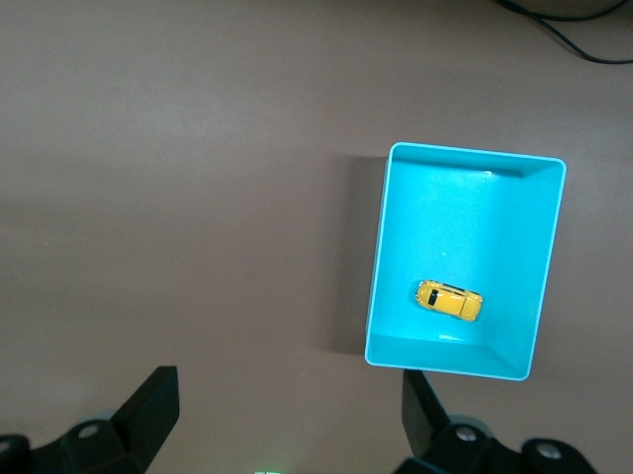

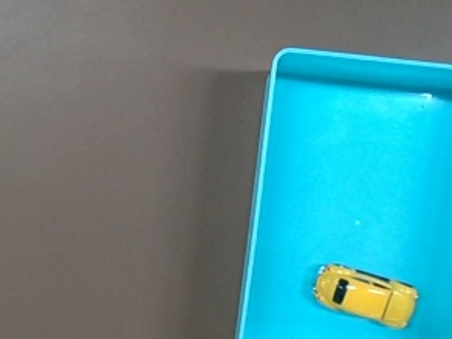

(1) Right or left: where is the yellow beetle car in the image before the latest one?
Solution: right
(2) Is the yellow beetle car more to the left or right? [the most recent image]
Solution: right
